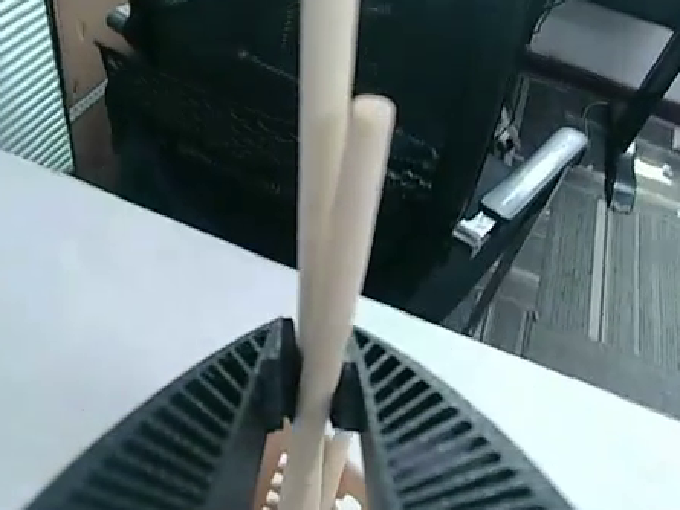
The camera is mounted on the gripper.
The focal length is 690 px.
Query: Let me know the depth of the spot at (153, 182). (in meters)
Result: 0.795 meters
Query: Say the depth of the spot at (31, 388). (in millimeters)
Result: 379 millimeters
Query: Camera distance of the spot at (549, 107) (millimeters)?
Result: 2087 millimeters
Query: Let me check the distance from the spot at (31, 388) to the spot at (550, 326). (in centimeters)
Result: 128.0 centimeters
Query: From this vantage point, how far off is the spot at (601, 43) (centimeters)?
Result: 210.8 centimeters
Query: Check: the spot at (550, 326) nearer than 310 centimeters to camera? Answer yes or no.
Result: Yes
